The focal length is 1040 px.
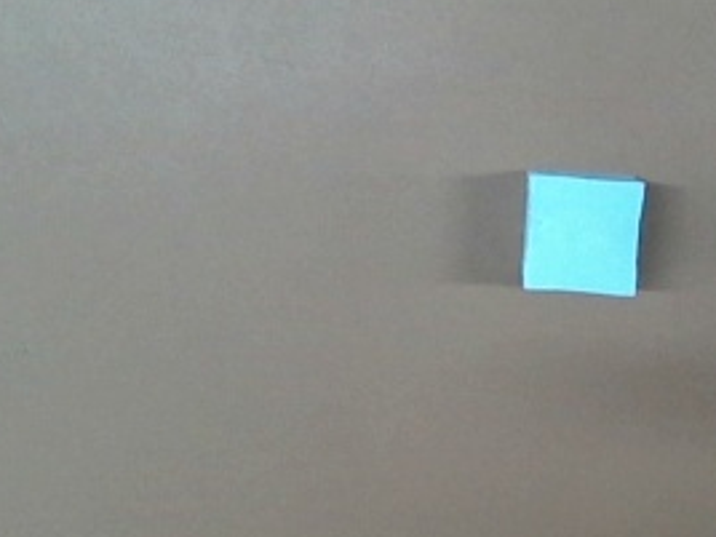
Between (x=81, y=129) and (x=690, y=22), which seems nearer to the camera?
(x=690, y=22)

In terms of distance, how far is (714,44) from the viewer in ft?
1.829

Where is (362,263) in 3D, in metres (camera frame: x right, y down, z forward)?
(0.004, -0.003, 0.607)

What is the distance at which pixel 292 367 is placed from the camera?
62.2 cm

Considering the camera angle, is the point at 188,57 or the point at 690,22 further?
the point at 188,57

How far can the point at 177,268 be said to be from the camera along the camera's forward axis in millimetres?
624

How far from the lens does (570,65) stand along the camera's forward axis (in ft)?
1.877

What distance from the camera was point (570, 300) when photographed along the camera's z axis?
591mm

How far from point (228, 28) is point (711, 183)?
0.943 feet

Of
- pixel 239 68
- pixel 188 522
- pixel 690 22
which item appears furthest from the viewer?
pixel 188 522

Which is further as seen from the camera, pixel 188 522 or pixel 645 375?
pixel 188 522

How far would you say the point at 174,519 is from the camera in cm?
64.7

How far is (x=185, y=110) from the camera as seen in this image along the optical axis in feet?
2.000

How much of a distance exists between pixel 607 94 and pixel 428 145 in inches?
4.15

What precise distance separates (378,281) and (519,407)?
11.1cm

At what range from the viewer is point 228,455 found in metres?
0.636

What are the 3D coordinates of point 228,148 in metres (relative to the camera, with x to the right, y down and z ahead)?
(-0.072, -0.069, 0.609)

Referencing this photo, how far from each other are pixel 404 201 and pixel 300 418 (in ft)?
0.470

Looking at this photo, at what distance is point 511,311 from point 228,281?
166 millimetres

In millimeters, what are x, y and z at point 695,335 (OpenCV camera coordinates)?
(196, 39, 582)

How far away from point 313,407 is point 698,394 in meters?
0.227

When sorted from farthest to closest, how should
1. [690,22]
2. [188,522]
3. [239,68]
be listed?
1. [188,522]
2. [239,68]
3. [690,22]

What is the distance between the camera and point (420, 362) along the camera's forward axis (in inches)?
24.01
